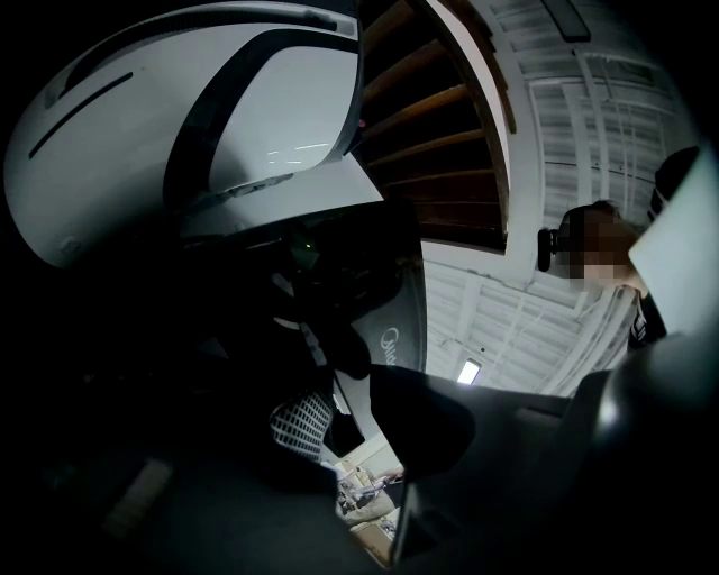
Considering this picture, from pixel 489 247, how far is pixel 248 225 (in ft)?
7.31

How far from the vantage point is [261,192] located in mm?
1219

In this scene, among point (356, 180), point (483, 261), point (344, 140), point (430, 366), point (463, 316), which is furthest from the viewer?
point (430, 366)

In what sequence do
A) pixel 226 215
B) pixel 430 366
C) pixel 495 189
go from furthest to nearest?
pixel 430 366, pixel 226 215, pixel 495 189

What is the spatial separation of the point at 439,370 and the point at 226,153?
339.2 centimetres

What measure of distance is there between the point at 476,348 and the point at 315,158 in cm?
272.5

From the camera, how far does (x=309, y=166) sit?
0.40 m

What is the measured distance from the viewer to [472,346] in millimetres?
2047

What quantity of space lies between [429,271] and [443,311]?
2.108 ft

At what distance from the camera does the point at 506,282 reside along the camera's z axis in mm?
1225

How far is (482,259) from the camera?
4.458 feet

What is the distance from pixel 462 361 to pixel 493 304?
3.225 feet

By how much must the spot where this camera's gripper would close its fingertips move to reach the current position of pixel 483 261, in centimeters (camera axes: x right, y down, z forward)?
(120.6, -28.8, 124.1)

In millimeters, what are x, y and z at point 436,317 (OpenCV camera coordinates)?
(1291, 488, 2470)

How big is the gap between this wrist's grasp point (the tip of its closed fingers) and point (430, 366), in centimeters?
337.0

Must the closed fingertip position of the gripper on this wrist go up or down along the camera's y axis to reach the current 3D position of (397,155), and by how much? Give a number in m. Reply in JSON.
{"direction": "up", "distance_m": 1.179}

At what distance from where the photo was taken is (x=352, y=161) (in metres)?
1.48

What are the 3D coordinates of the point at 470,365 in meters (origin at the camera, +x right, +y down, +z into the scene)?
(1.430, 0.980, 1.732)

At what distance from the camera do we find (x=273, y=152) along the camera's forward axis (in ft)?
0.92

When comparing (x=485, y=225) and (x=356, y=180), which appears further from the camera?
(x=356, y=180)

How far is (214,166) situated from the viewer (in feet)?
0.73

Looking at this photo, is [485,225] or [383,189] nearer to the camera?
[485,225]

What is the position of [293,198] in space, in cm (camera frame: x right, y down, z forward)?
(-54.4, -79.9, 138.9)

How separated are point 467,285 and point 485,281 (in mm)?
226

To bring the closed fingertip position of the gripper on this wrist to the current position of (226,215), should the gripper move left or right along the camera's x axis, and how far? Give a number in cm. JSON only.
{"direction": "left", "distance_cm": 104.9}

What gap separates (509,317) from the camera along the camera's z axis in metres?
1.49

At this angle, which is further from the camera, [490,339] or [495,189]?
[490,339]
